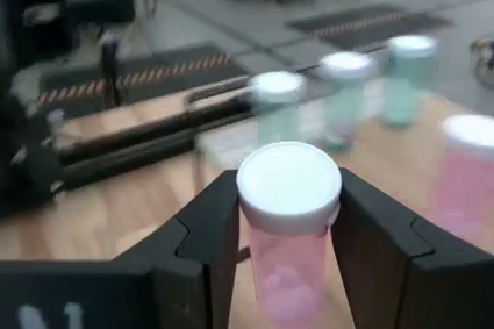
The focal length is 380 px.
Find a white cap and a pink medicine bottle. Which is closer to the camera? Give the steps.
White cap: at (288, 179), depth ≈ 9.3 cm
Pink medicine bottle: at (485, 142), depth ≈ 15.2 cm
Comparison: 9.3 < 15.2
Answer: white cap
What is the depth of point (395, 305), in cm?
6.6
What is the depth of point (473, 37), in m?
3.18
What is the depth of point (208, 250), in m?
0.07
